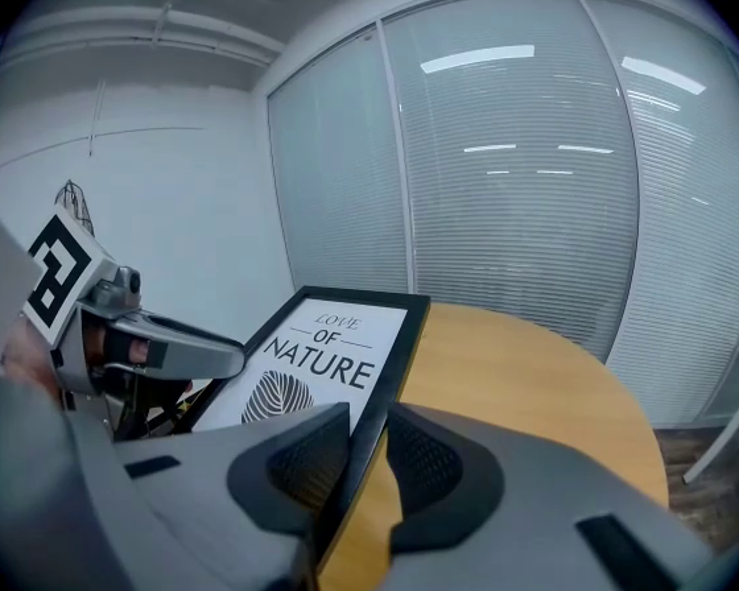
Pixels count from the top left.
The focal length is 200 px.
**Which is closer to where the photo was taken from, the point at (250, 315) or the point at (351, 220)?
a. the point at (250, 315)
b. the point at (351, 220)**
b

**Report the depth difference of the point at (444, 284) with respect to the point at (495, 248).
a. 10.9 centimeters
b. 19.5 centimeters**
b

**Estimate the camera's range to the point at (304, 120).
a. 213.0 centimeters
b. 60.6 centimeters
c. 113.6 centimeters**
c

